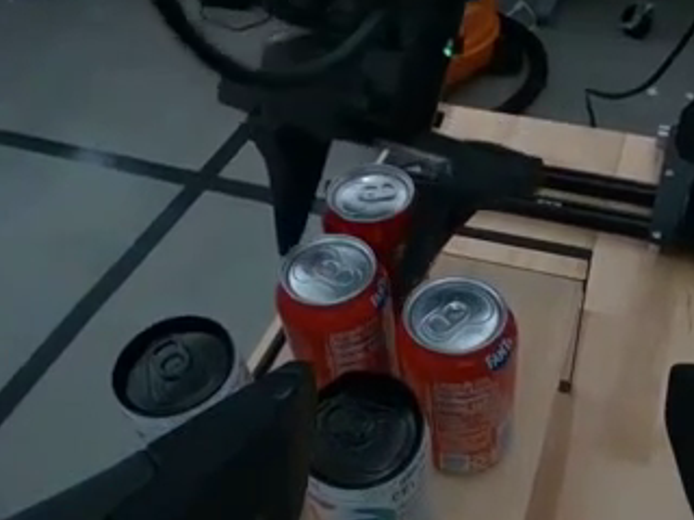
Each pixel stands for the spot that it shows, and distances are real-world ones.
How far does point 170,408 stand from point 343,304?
9.7cm

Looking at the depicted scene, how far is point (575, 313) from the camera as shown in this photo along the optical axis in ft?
1.634

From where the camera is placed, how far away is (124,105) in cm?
267.4

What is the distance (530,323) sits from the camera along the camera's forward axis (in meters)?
0.496

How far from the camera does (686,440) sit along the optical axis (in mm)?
95

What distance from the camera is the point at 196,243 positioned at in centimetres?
209.1

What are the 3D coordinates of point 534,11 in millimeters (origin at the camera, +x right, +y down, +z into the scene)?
(760, -1004, 2783)

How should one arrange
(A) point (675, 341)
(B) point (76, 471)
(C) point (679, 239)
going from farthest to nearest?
(B) point (76, 471) → (C) point (679, 239) → (A) point (675, 341)

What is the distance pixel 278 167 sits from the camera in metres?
0.399

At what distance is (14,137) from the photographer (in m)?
2.595

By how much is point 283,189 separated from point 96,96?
256.0cm

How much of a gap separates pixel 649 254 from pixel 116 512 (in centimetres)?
74.0

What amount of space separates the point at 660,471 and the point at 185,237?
174.4 centimetres

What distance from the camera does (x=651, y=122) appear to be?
7.228 feet

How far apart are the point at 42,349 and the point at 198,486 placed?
1952 mm

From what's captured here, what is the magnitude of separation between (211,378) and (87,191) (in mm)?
2159

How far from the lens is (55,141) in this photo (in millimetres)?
2545

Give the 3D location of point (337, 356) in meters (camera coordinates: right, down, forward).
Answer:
(-0.004, 0.050, 0.370)

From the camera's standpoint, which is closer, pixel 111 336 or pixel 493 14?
pixel 111 336

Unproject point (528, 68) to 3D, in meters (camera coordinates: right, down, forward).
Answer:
(0.653, -0.691, 2.479)

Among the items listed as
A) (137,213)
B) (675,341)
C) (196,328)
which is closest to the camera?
(196,328)

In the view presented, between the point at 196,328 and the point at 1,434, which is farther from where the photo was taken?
the point at 1,434

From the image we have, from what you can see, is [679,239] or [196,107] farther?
[196,107]
